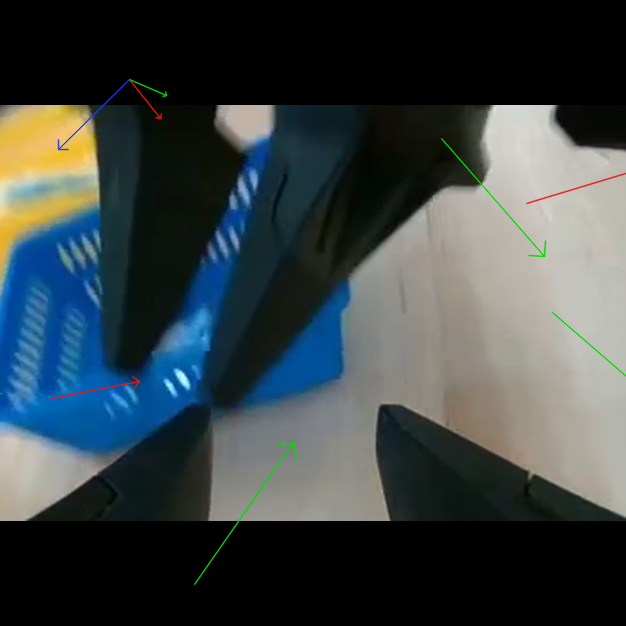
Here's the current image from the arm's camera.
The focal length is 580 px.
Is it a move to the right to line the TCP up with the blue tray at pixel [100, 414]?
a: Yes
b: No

b: No

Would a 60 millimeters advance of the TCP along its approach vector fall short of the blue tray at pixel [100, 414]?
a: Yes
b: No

a: Yes

